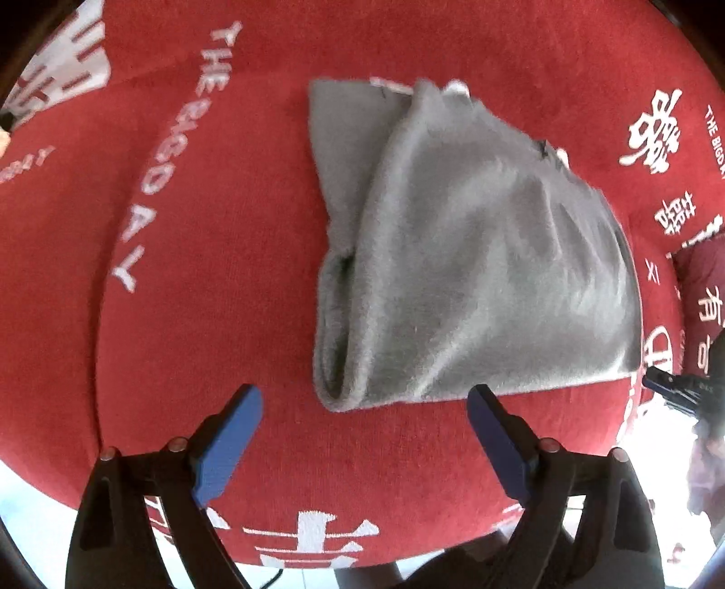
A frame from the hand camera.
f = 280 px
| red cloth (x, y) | (204, 295) |
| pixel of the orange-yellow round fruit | not in this picture |
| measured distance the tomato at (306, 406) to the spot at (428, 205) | no tomato visible |
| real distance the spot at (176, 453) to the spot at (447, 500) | 20 cm |
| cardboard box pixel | can't see any cardboard box |
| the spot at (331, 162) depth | 17 cm |
